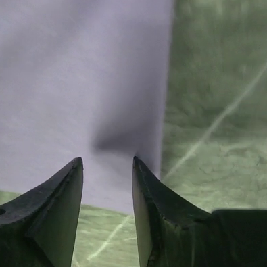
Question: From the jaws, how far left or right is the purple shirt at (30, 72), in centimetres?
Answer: The lateral offset of the purple shirt at (30, 72) from the gripper fingertips is 4 centimetres left.

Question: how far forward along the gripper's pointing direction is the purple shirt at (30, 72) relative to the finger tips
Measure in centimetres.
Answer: The approach depth from the fingertips to the purple shirt at (30, 72) is about 3 centimetres.

